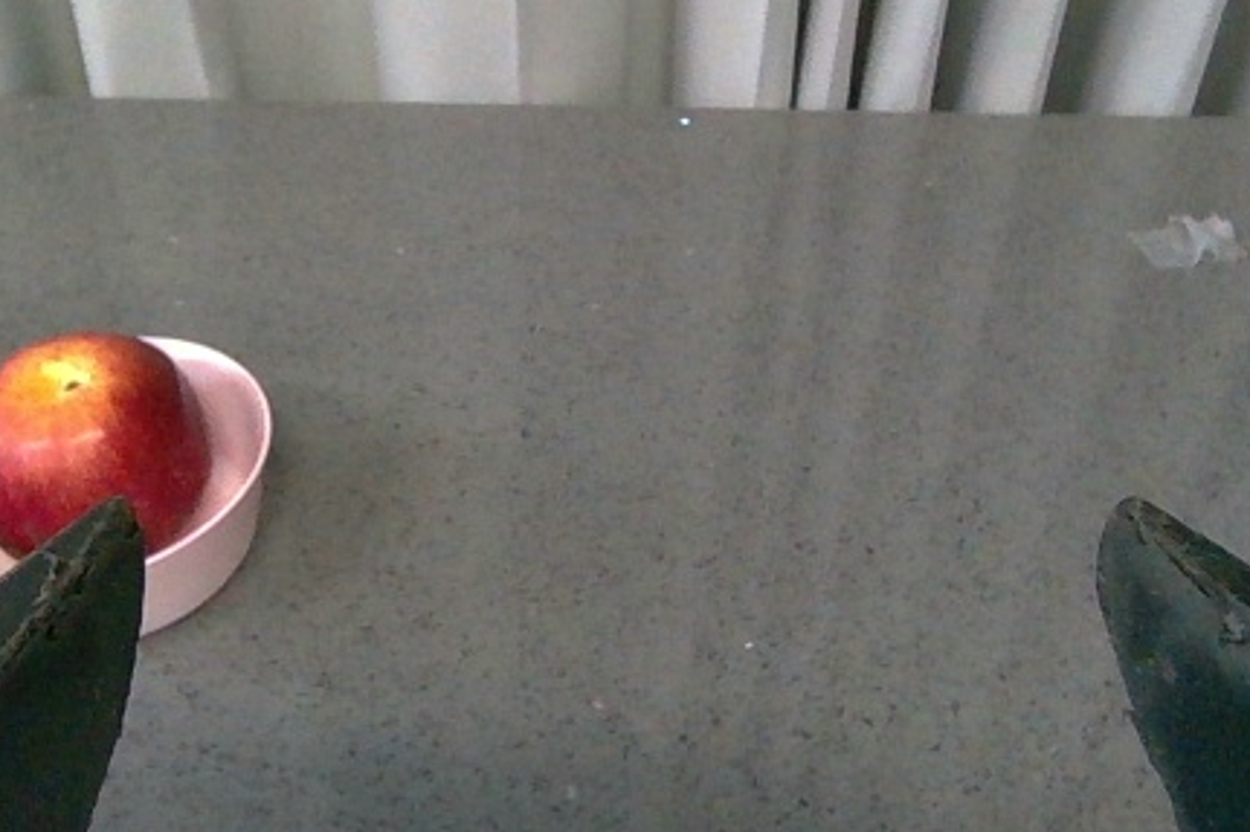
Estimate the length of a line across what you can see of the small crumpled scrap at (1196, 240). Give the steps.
Real span ≈ 5.4 cm
Edges: (1133, 245), (1237, 237)
Apparent span = √((1237 − 1133)² + (245 − 237)²) = 104 px
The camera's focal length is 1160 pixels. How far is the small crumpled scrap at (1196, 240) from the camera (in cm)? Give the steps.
Distance = focal length × real span ÷ apparent span = 1160 × 5.4 ÷ 104 = 60.2 cm
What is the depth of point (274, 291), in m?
0.536
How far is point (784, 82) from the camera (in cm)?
69.2
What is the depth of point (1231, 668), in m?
0.083
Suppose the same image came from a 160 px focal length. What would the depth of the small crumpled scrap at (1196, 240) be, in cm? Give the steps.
Distance = focal length × real span ÷ apparent span = 160 × 5.4 ÷ 104 = 8.3 cm
